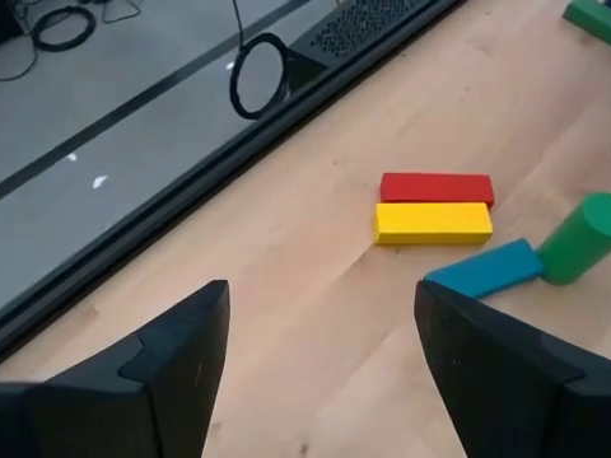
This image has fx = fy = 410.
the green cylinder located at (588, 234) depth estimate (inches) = 9.1
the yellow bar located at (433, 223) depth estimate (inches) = 11.1
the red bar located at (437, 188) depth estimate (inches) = 11.7
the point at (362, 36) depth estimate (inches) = 32.9
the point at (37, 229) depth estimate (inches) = 50.6
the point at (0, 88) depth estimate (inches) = 64.7
